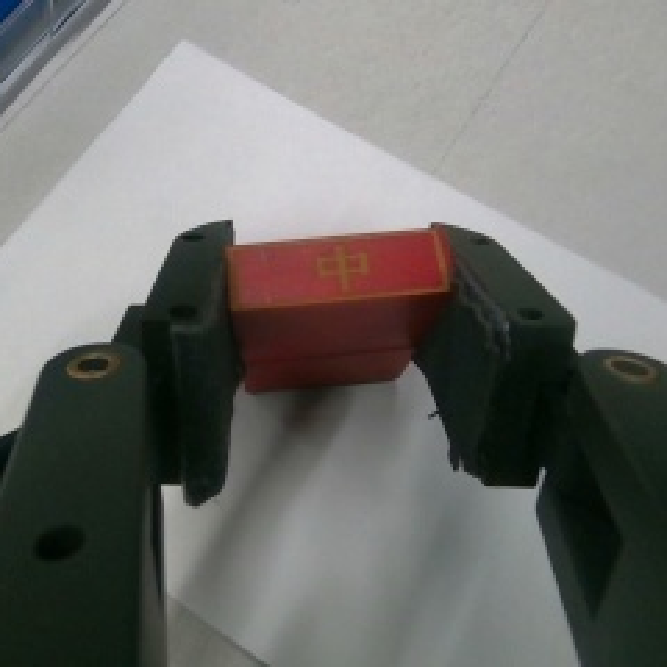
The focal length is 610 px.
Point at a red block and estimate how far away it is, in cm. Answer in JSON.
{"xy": [334, 298], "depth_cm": 7.8}
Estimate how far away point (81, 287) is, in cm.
13.0
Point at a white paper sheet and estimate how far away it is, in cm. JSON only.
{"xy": [351, 562], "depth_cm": 11.4}
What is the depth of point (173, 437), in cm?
7.9
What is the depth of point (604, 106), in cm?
14.7
